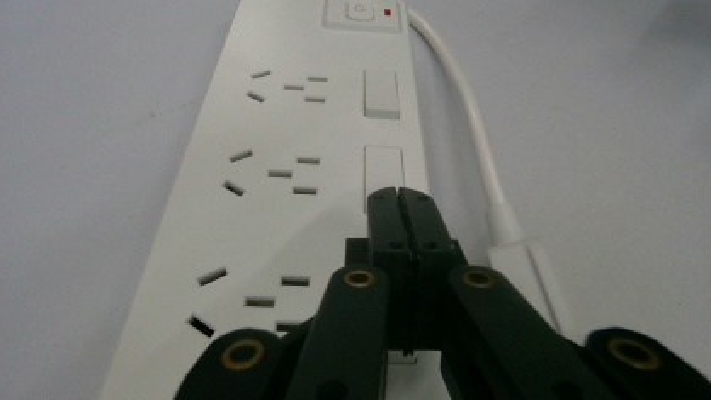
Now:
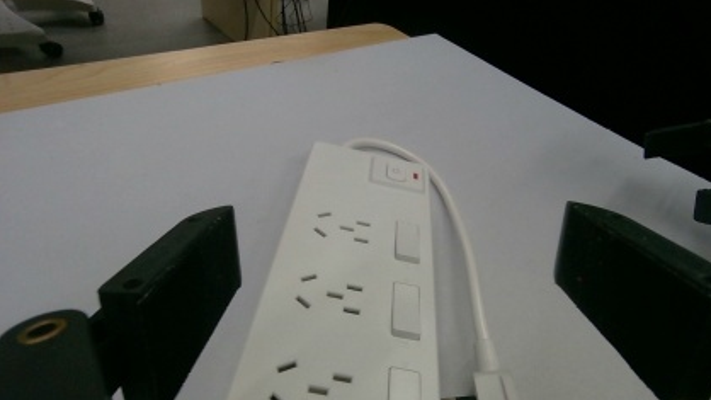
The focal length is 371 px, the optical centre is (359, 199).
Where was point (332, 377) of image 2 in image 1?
[280, 281]
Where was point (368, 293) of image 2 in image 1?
[328, 165]
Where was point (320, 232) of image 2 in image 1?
[256, 96]
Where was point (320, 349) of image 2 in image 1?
[261, 247]
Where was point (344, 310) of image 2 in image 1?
[294, 191]
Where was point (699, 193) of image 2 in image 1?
moved
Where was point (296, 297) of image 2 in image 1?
[224, 183]
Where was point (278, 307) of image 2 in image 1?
[196, 199]
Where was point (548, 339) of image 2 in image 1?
[585, 198]
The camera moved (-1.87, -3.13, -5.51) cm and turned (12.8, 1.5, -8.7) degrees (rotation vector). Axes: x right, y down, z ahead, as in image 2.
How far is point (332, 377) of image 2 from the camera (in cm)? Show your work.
In image 1: (280, 281)
Lens distortion: small
Corrected for the turn = (280, 281) rotated by (-12.8, -1.5, 8.7) degrees = (244, 359)
Parallax in x = 244 - 332 = -88 px
Pixels from centre = 244 - 359 = -115 px
Depth = (focal length · move right - pixels from centre · move ahead) / parallax = (371 · (-1.87) - (-115) · (-5.51)) / (-88) = (-693.77 - 633.65) / (-88) = -1327.42 / (-88) = 15.1 cm
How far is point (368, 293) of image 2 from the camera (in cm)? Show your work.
In image 1: (328, 165)
Lens distortion: small
Corrected for the turn = (328, 165) rotated by (-12.8, -1.5, 8.7) degrees = (317, 243)
Parallax in x = 317 - 368 = -51 px
Pixels from centre = 317 - 359 = -42 px
Depth = (focal length · move right - pixels from centre · move ahead) / parallax = (371 · (-1.87) - (-42) · (-5.51)) / (-51) = (-693.77 - 231.42) / (-51) = -925.19 / (-51) = 18.1 cm
